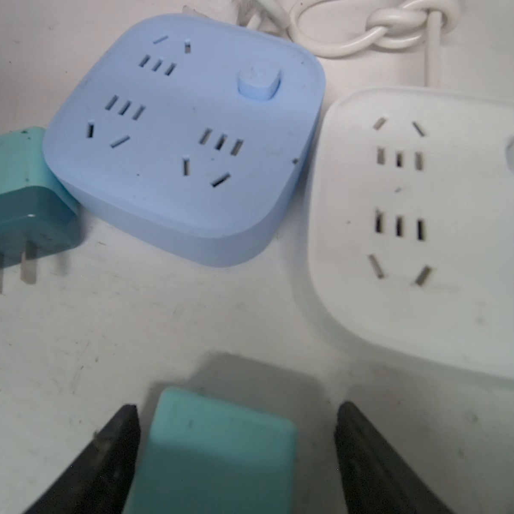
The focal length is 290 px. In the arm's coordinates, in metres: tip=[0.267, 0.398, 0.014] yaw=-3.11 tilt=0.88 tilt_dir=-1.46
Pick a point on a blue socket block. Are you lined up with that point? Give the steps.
Blue socket block: pixel (180, 134)
Where the gripper would land, going straight down: (234, 417)
Gap right in the picture ≈ -0.018 m
Gap up in the picture ≈ 0.090 m
Picture right, in the arm's axes = (cos(yaw), sin(yaw)) = (cos(-3.11), sin(-3.11)) = (-1.000, -0.032)
Picture up, in the arm's axes = (-sin(yaw), cos(yaw)) = (0.032, -1.000)
Move = gap right * picture right + gap up * picture up = -0.018 * (-1.000, -0.032) + 0.090 * (0.032, -1.000) = (0.021, -0.089) m
New position = tip + move = (0.267, 0.398) + (0.021, -0.089) = (0.288, 0.309) m
Distance to move = sqrt(0.021^2 + (-0.089)^2) = 0.091 m
Lined up (within 0.02 m)? 0.091 >= 0.02, so no
